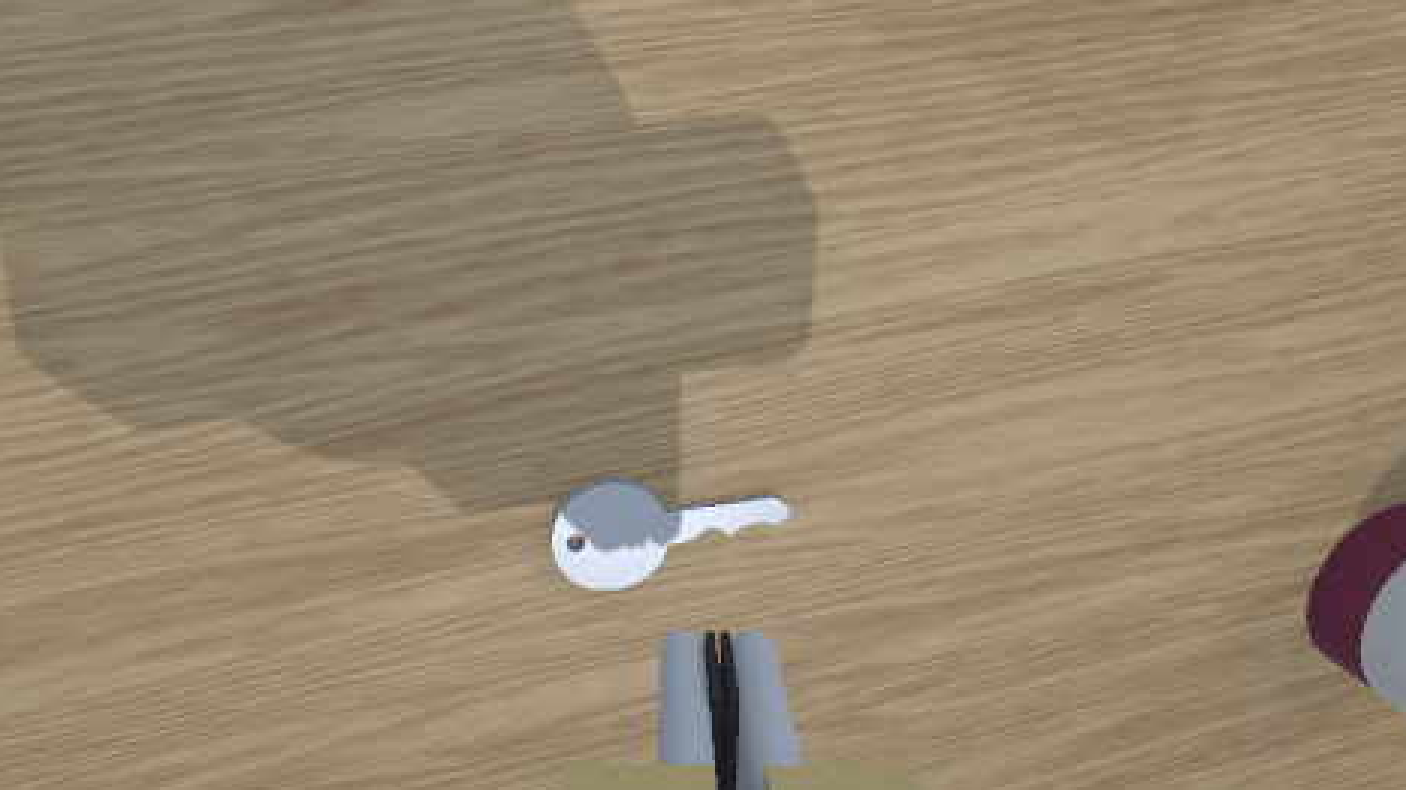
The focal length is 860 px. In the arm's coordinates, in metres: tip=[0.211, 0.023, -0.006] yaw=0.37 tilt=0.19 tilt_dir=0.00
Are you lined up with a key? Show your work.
Key: at (638, 529)
Where the gripper would land: (663, 554)
Error right in the picture ≈ -0.006 m
Error up in the picture ≈ 0.007 m
Picture right, in the arm's axes = (cos(yaw), sin(yaw)) = (cos(0.37), sin(0.37)) = (0.932, 0.362)
Picture up, in the arm's axes = (-sin(yaw), cos(yaw)) = (-0.362, 0.932)
Move = error right × picture right + error up × picture up = -0.006 × (0.932, 0.362) + 0.007 × (-0.362, 0.932) = (-0.008, 0.004) m
New position = tip + move = (0.211, 0.023) + (-0.008, 0.004) = (0.203, 0.027) m
Distance to move = √((-0.008)² + 0.004²) = 0.009 m
Lined up (within 0.02 m)? 0.009 < 0.02, so yes
